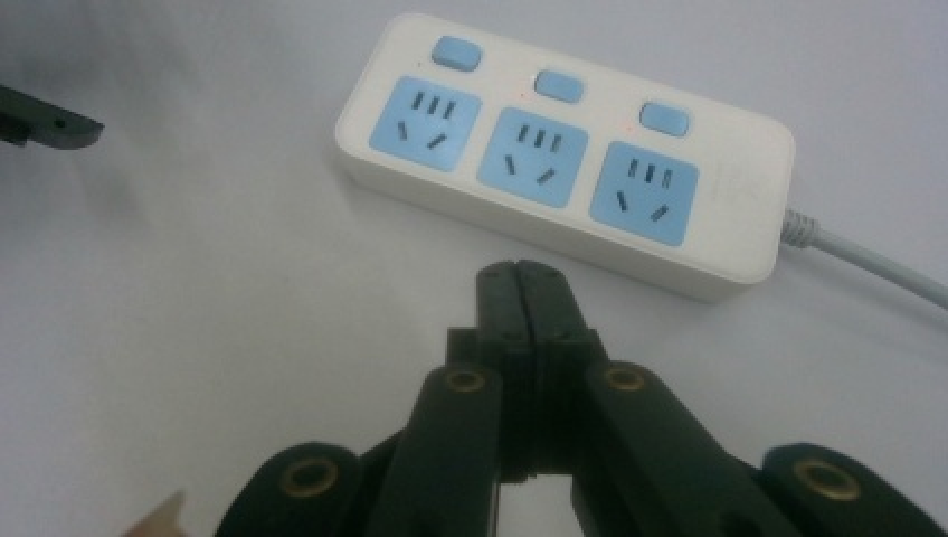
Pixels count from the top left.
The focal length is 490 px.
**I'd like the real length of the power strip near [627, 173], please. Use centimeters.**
about 16.6 centimeters

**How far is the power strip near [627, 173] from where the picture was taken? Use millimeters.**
about 178 millimeters

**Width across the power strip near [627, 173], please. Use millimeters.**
about 73 millimeters

